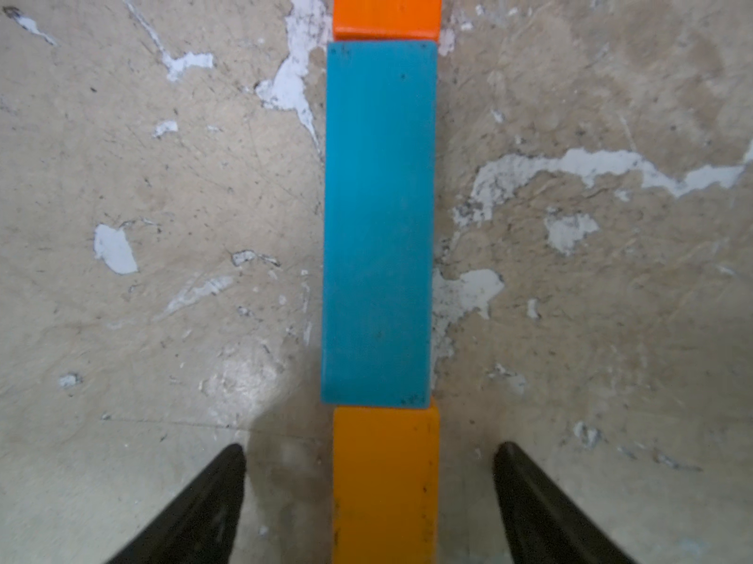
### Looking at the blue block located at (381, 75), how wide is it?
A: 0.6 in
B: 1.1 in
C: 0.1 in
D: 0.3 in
B

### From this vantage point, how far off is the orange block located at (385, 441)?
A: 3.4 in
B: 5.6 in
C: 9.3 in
A

